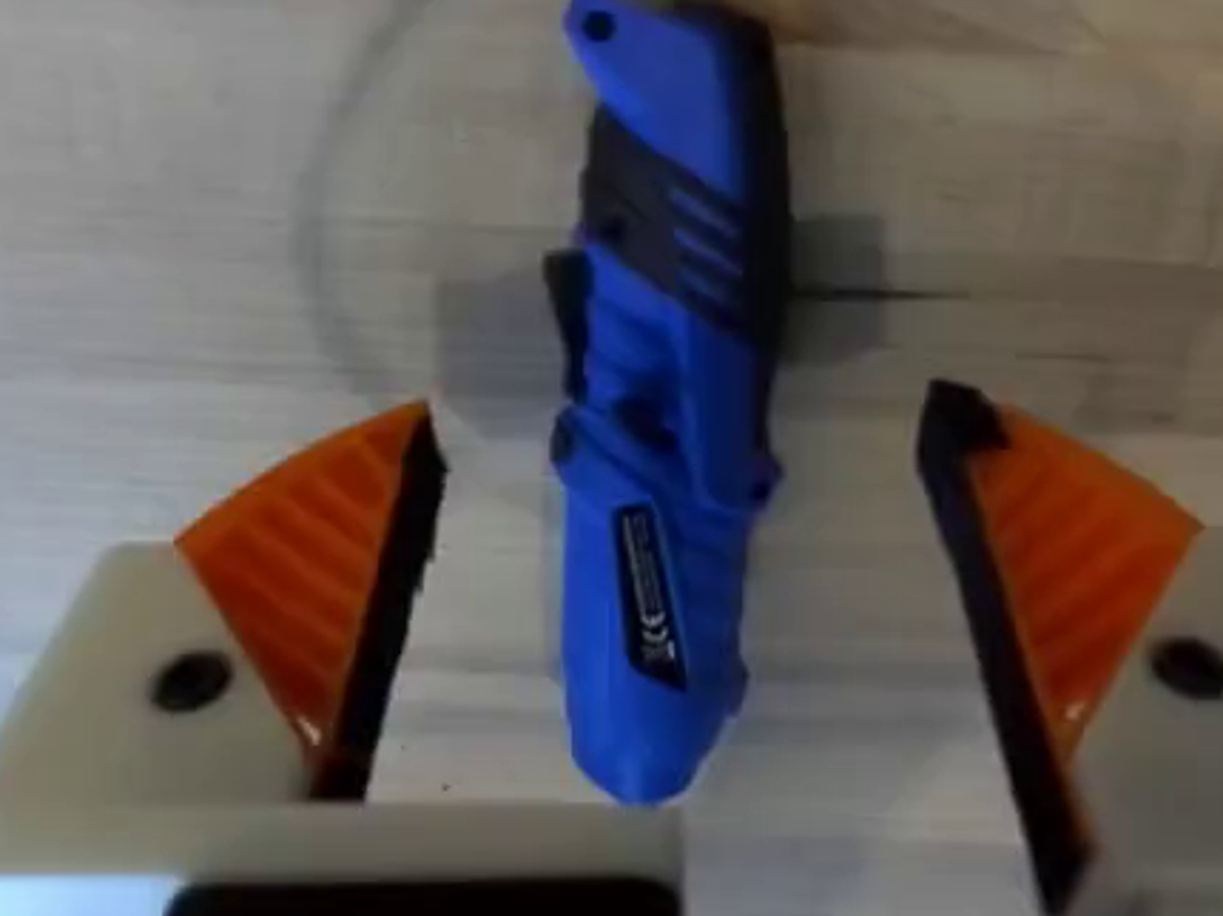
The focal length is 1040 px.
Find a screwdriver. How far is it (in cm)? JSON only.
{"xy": [658, 413], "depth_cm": 23.3}
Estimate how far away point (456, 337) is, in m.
0.281
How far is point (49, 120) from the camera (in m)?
0.263
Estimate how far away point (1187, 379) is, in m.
0.286
